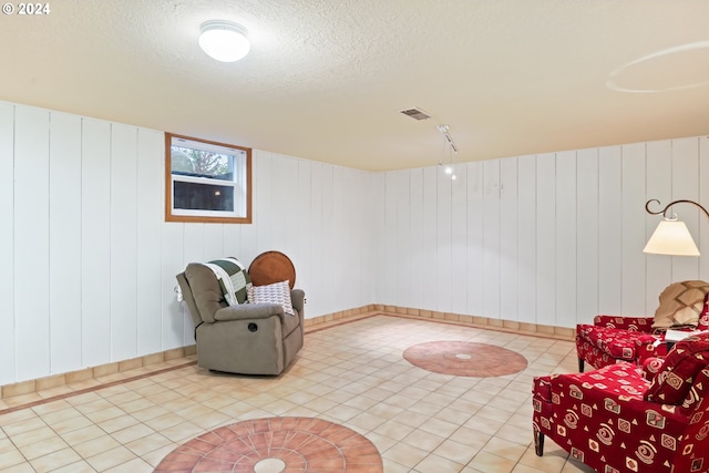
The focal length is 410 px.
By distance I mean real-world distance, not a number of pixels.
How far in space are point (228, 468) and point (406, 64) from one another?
253cm

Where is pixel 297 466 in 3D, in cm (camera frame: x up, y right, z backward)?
(-127, -31, -223)

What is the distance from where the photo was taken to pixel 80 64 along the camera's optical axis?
8.08 ft

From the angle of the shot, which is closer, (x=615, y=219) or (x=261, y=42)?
(x=261, y=42)

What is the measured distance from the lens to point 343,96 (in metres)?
3.04

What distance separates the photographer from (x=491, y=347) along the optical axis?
183 inches

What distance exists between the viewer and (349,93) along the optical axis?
2963 mm

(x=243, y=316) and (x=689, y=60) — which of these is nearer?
(x=689, y=60)

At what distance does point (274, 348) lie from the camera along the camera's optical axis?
3539mm

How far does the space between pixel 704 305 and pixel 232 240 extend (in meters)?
4.60

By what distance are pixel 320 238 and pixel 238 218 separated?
145cm

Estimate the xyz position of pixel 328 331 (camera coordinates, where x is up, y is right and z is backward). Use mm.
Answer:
(-1273, -348, -5418)

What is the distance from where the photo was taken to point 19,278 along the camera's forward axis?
10.6 ft

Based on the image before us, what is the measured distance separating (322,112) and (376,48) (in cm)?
126

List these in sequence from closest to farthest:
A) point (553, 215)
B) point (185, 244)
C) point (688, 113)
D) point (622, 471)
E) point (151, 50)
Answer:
point (622, 471), point (151, 50), point (688, 113), point (185, 244), point (553, 215)

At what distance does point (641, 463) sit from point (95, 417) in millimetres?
3295

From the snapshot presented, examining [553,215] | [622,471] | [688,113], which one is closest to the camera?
[622,471]

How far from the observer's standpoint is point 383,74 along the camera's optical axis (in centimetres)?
261

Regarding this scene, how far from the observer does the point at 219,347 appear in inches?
144

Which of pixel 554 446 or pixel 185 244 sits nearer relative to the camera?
pixel 554 446

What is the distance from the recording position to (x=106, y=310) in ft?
12.2

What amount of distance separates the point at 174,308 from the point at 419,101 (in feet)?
10.3

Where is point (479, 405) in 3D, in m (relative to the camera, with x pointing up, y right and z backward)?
(-1.28, 0.94, -3.07)
